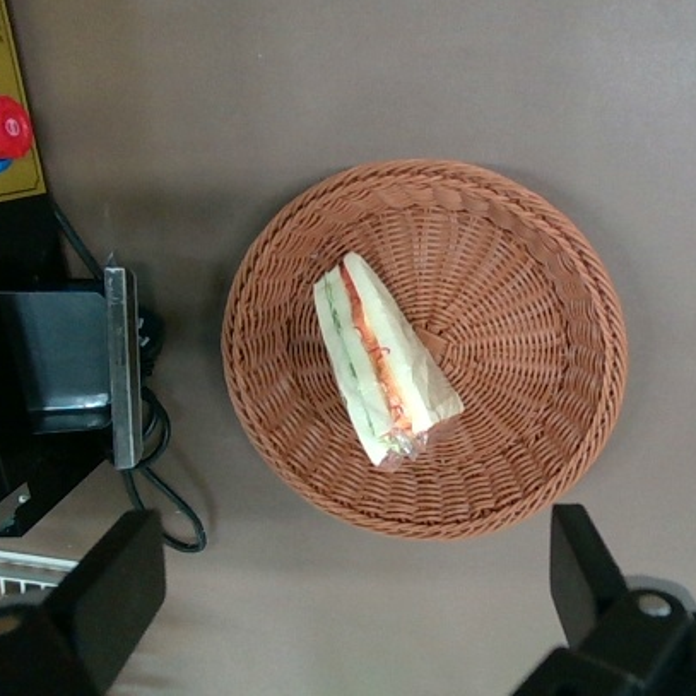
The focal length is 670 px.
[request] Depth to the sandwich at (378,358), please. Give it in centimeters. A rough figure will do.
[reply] 44 cm.
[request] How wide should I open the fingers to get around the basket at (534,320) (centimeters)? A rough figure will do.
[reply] 29 cm.
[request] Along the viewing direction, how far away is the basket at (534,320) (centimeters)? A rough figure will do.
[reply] 51 cm.
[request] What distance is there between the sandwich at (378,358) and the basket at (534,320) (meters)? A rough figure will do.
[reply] 0.13 m.
